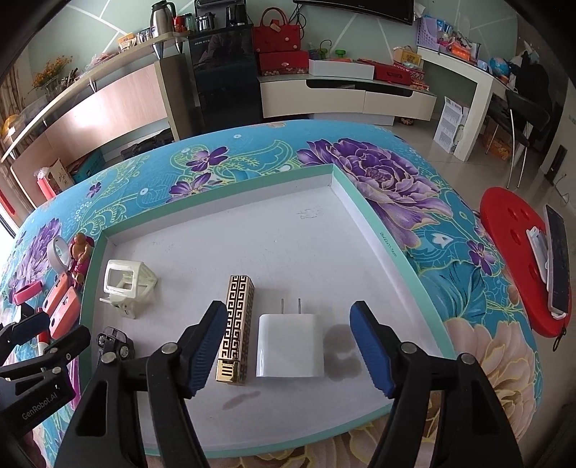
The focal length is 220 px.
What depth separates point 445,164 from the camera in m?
1.11

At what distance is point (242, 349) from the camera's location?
13.3 centimetres

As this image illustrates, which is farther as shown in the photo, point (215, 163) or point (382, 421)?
point (215, 163)

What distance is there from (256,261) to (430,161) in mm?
1415

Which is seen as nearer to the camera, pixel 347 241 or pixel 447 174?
pixel 347 241

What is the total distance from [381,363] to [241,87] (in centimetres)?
128.6

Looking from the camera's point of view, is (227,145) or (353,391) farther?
(227,145)

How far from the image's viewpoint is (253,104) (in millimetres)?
1037

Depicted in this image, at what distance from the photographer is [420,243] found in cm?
19.7

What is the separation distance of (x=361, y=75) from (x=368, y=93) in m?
0.13

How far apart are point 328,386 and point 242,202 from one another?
199 millimetres

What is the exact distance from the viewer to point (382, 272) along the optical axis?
18.4 centimetres

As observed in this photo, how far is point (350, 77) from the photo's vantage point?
3.389 ft

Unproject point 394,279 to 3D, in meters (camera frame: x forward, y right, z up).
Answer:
(0.176, 0.093, -0.027)

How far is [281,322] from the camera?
0.14 metres

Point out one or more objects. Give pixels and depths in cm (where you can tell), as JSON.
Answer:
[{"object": "gold patterned lighter", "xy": [236, 331], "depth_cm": 14.0}, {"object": "cream hair clip", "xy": [128, 284]}, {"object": "red stool", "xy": [518, 263]}, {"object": "white charger plug", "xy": [288, 344], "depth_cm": 12.7}, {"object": "black toy car", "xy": [115, 342], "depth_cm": 12.6}]

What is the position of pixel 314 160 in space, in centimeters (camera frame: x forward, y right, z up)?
(28.4, 3.7, 12.0)

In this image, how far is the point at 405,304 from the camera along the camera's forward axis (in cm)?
16.2
